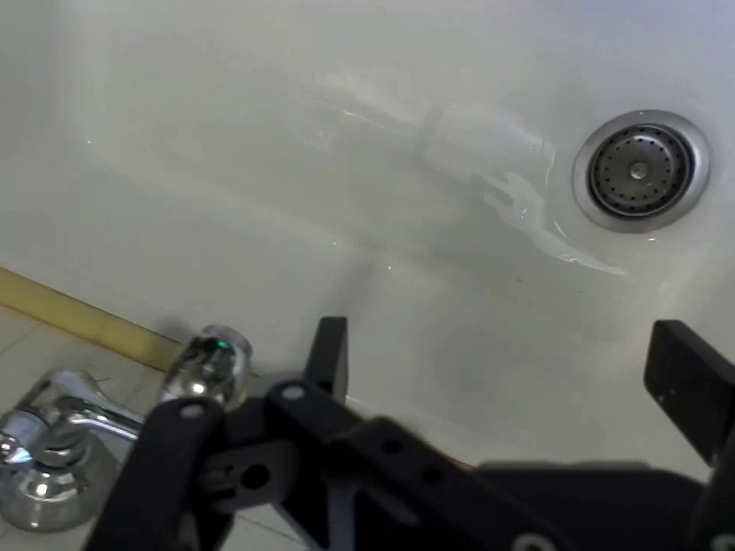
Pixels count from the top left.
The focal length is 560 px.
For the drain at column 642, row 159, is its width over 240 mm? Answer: nope
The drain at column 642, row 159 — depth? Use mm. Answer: about 497 mm
